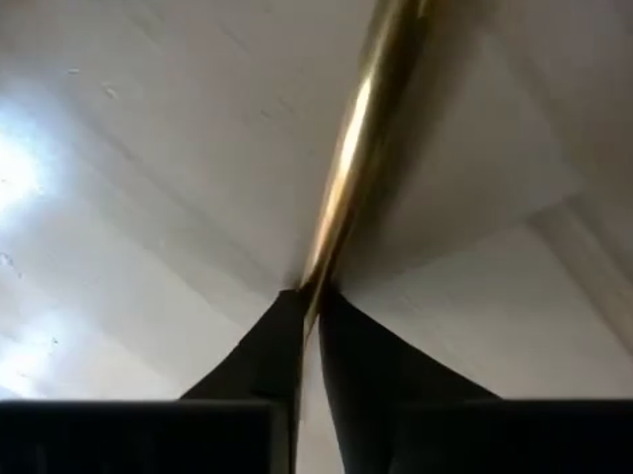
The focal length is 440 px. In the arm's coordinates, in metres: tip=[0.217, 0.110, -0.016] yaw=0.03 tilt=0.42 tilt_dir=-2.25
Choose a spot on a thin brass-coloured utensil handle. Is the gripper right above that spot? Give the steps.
Thin brass-coloured utensil handle: at (364, 126)
Spot straight below the gripper: (314, 311)
Gap right in the image ~ 0.007 m
Gap up in the image ~ 0.055 m
Image right, in the arm's axes = (cos(yaw), sin(yaw)) = (cos(0.03), sin(0.03)) = (1.000, 0.030)
Image up, in the arm's axes = (-sin(yaw), cos(yaw)) = (-0.030, 1.000)
Move = gap right * image right + gap up * image up = 0.007 * (1.000, 0.030) + 0.055 * (-0.030, 1.000) = (0.005, 0.055) m
Target = tip + move = (0.217, 0.110) + (0.005, 0.055) = (0.222, 0.165) m
Length of the move = sqrt(0.005**2 + 0.055**2) = 0.055 m
Lined up (within 0.02 m)? 0.055 >= 0.02, so no
